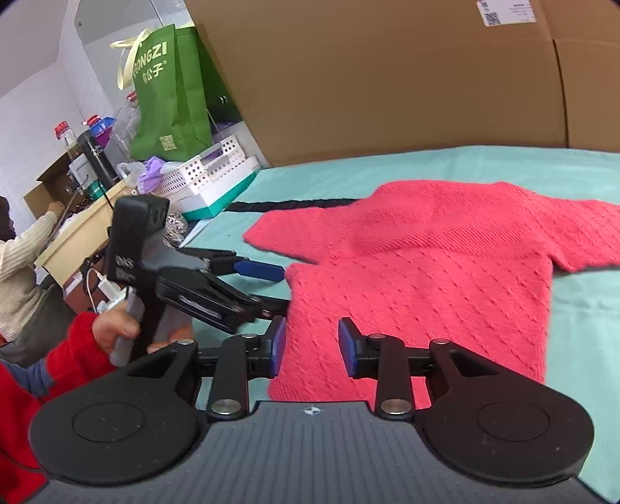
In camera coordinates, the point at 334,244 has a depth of 14 in.
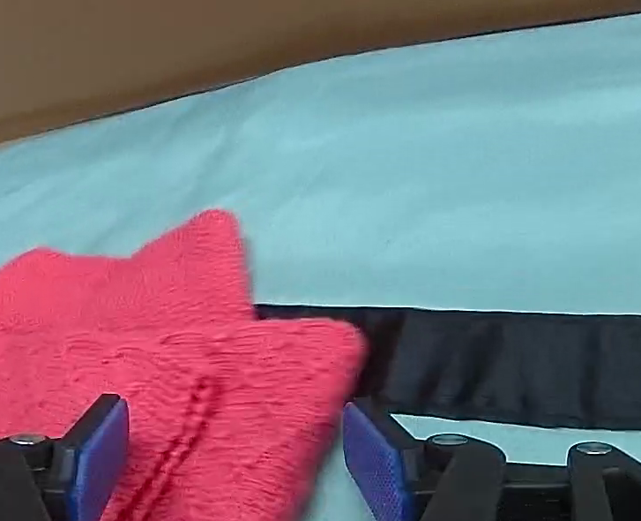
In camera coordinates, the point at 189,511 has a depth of 6 in.
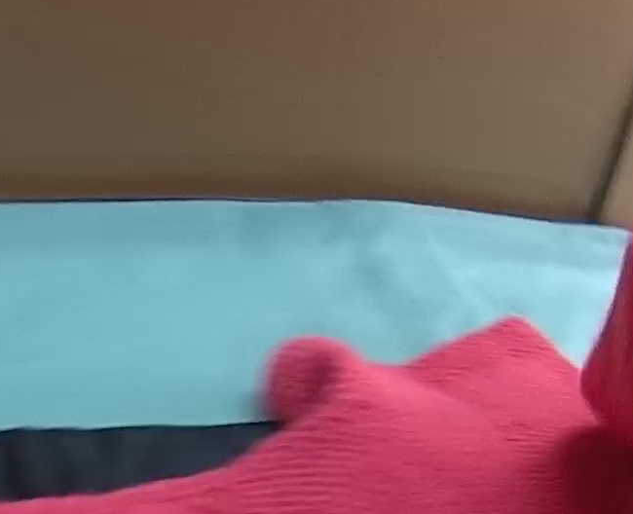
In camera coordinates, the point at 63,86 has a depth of 12 in.
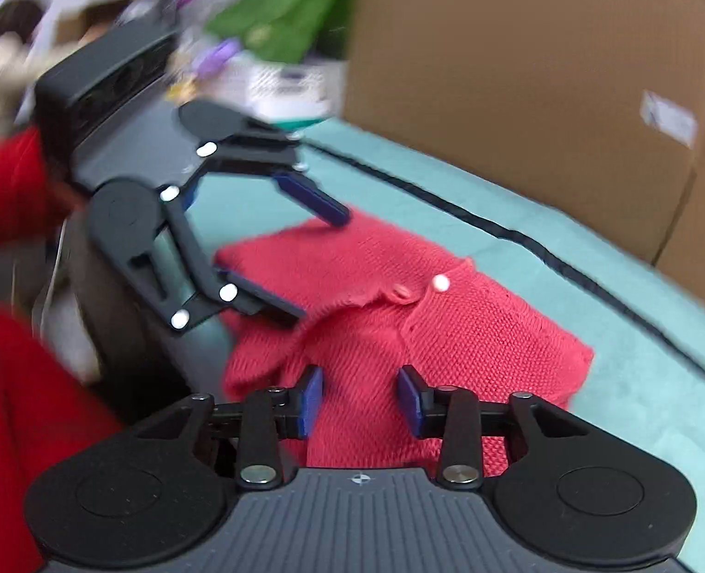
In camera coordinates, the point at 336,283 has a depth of 8 in.
